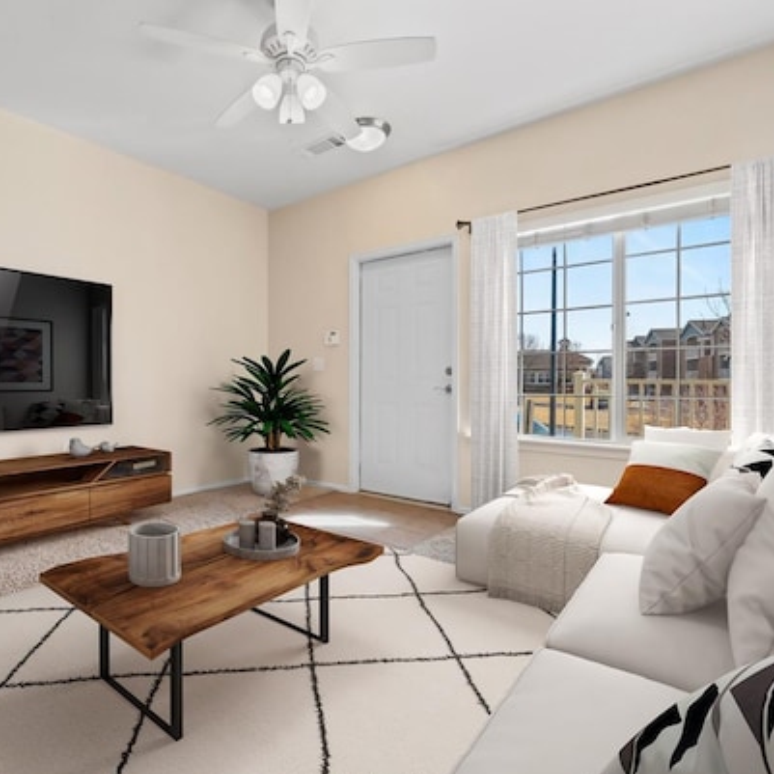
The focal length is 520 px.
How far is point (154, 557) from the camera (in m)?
1.596
